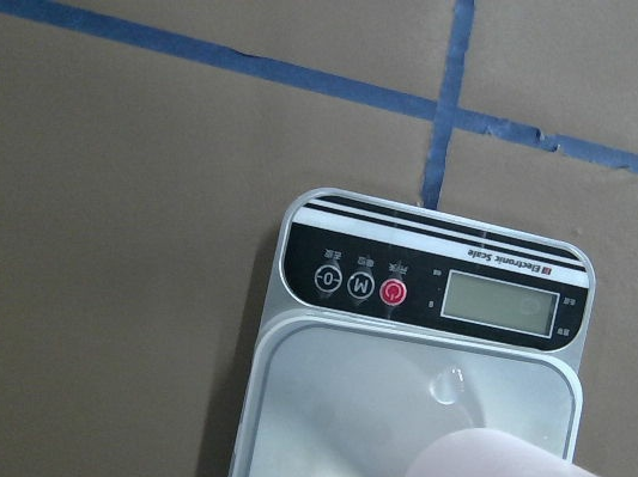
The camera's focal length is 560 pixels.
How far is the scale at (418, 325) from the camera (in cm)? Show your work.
True size ≈ 14.7 cm
Edges: (250, 376), (573, 444)
Size in the image = √((573 - 250)² + (444 - 376)²) = 330 px
Depth = focal length × true size / size in the image = 560 × 14.7 / 330 = 24.9 cm
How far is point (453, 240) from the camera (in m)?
0.248
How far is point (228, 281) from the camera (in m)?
0.251
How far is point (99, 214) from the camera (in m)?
0.240
